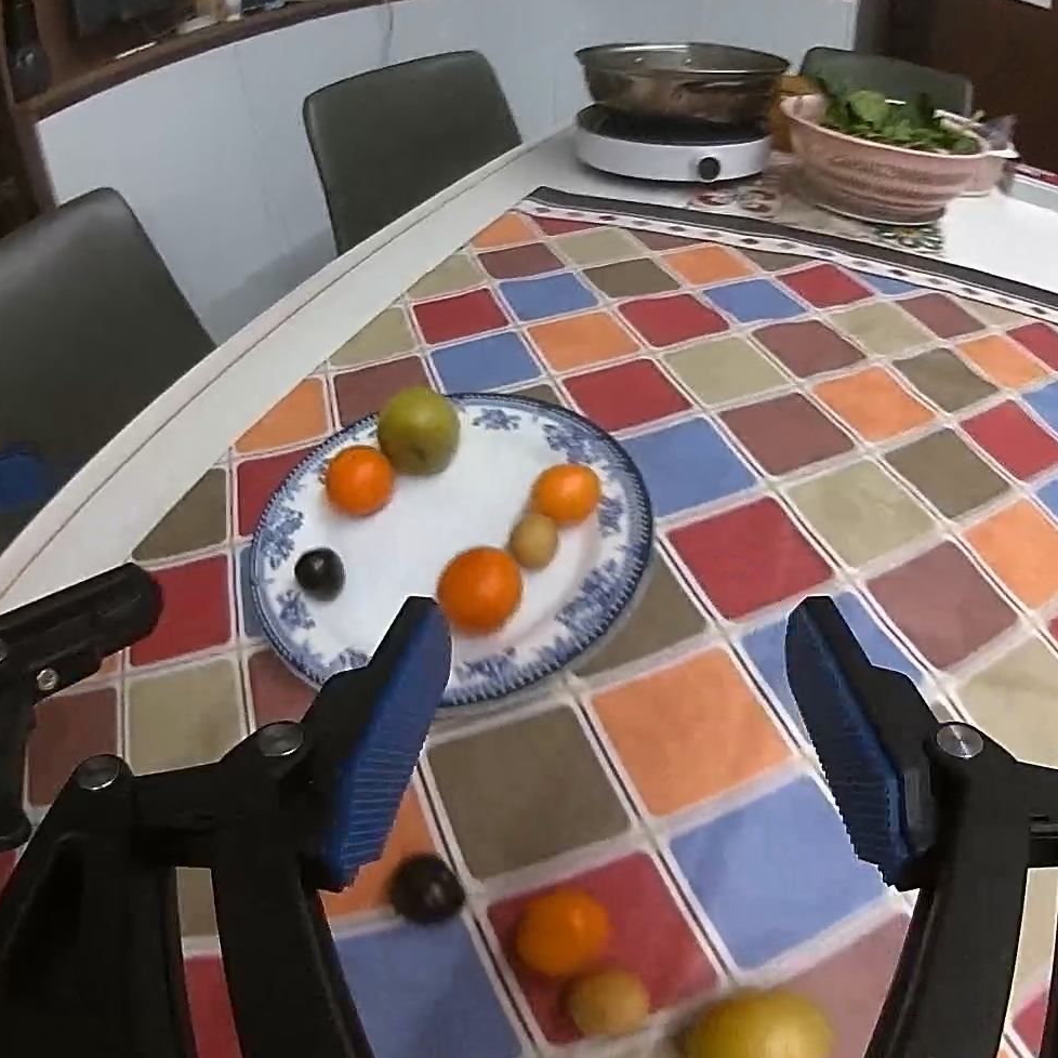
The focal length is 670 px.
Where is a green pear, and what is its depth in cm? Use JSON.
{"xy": [417, 428], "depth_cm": 35.1}
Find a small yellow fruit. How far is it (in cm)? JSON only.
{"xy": [609, 1002], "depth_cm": 15.7}
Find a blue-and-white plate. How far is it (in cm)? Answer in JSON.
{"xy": [620, 551], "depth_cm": 32.3}
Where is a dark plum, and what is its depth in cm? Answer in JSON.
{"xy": [319, 572], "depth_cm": 29.6}
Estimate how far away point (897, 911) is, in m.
0.192
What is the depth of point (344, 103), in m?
0.770
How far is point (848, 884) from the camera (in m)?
0.204
